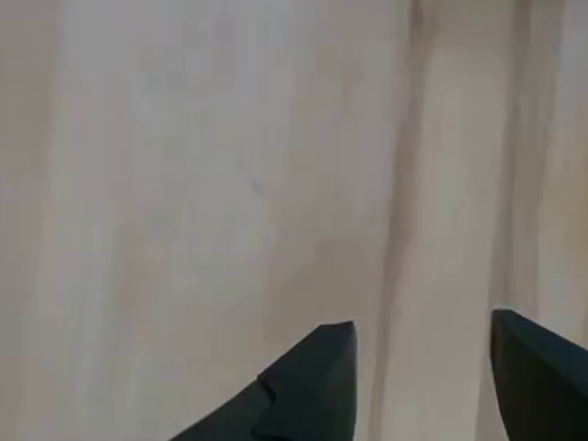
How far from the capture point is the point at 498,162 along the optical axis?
22.0 cm

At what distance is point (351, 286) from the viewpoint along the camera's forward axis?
0.715 ft

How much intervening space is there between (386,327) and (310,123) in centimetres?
9.1

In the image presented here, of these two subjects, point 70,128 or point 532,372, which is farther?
point 70,128

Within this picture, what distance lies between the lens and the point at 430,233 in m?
0.219

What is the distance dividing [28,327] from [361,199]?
140 mm

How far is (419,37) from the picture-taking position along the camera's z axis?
0.224m

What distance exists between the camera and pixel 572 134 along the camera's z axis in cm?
22.1

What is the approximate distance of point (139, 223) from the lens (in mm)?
220

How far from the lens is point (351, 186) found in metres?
0.220

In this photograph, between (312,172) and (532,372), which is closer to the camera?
(532,372)

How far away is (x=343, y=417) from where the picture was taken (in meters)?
0.084

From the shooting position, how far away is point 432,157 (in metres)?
0.221

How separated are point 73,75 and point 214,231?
83 mm

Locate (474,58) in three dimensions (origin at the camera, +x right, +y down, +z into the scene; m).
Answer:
(0.079, -0.071, 0.223)

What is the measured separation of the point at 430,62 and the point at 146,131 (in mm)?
122

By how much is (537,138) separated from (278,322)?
5.44 inches

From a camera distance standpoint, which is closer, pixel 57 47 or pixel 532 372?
pixel 532 372

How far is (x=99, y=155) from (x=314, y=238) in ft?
0.299

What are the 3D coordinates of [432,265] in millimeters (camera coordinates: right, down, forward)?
(59, 19, 218)

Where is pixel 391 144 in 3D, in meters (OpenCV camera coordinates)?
(0.042, -0.032, 0.221)
